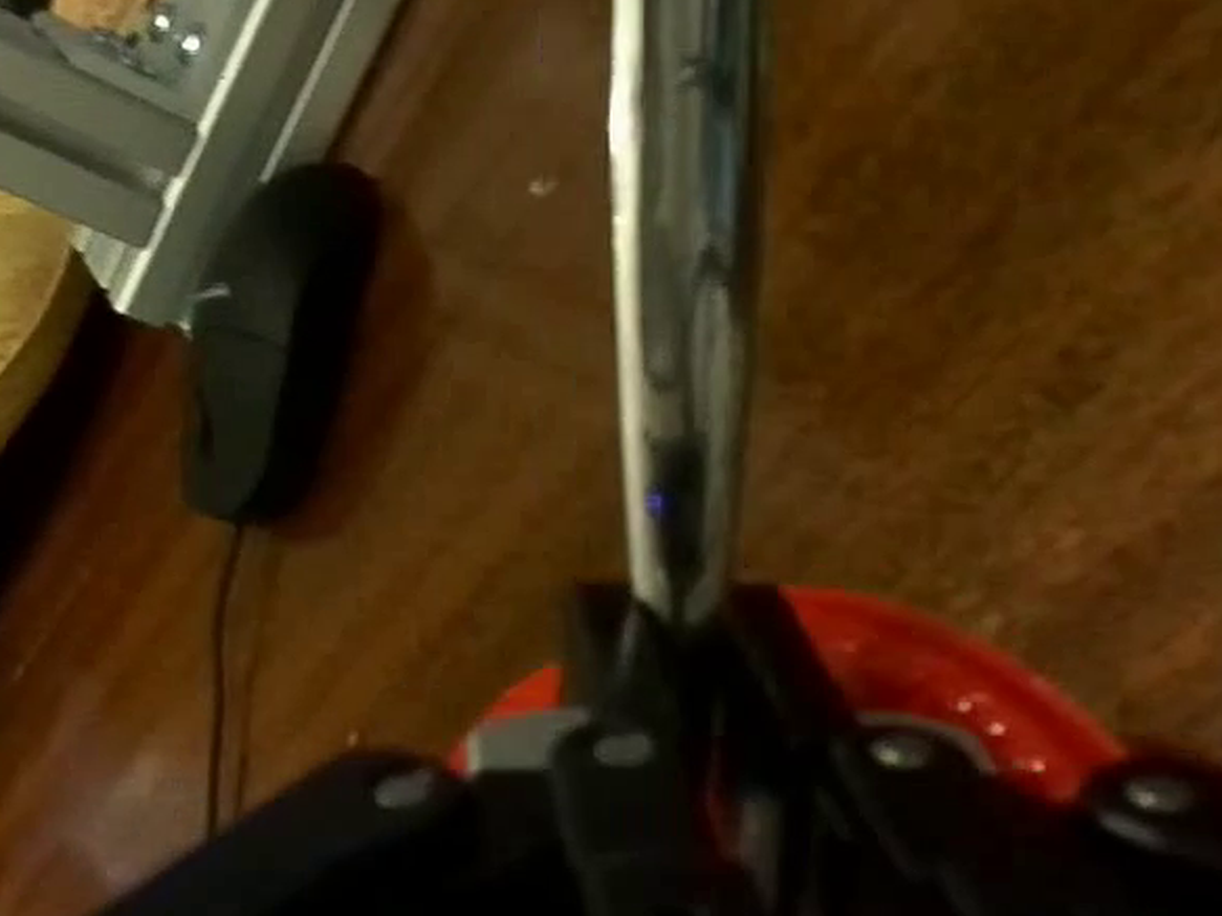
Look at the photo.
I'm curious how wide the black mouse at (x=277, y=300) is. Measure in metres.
Best guess: 0.045 m.
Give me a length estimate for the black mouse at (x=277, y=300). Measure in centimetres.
I'd guess 10.1 cm.
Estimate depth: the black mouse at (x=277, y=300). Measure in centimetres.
I'd say 40.0 cm.
